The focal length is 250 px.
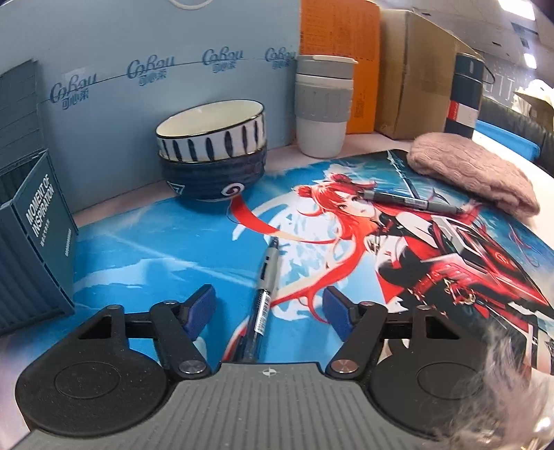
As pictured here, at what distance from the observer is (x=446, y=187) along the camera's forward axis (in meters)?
0.296

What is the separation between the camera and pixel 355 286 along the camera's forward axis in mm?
171

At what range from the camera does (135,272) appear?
6.96 inches

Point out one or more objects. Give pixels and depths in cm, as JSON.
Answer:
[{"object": "blue backboard", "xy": [104, 87], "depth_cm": 19.3}, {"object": "printed desk mat", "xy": [156, 249], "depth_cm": 19.8}, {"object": "pink knitted cloth", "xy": [474, 175], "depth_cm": 26.4}, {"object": "grey marker", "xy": [412, 201], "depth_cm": 24.6}, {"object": "dark flask", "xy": [466, 95], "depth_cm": 32.2}, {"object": "black gel pen", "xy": [265, 294], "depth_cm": 15.5}]

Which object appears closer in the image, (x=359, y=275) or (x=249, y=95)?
(x=359, y=275)

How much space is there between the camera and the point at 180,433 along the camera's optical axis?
35 millimetres

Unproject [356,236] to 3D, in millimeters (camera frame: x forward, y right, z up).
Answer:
(213, 76, -6)

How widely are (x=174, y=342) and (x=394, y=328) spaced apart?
0.246 feet

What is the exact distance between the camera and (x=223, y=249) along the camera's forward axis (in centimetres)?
20.0

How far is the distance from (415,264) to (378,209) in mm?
80

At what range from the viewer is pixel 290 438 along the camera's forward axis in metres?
0.036

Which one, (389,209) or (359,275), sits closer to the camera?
(359,275)

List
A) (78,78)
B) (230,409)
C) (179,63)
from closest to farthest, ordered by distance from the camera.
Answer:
(230,409), (78,78), (179,63)

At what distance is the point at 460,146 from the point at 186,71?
392 millimetres

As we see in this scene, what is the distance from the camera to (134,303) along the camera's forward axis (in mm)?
155

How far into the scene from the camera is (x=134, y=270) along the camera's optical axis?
0.178 meters

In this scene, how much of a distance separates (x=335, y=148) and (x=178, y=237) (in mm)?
248

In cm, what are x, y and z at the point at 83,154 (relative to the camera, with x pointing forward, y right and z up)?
(21.5, -19.5, 8.0)
